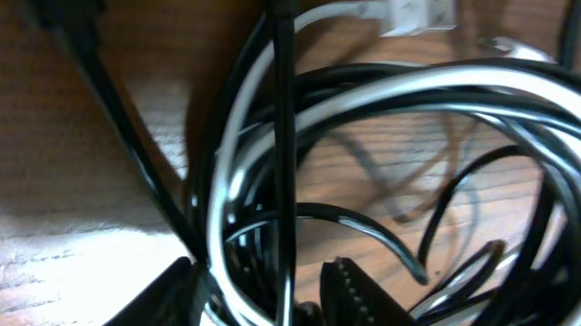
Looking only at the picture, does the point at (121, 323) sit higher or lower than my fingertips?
lower
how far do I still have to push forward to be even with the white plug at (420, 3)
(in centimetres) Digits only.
3.8
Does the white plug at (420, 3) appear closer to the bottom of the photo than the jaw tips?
no
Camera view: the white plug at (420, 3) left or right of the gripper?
right
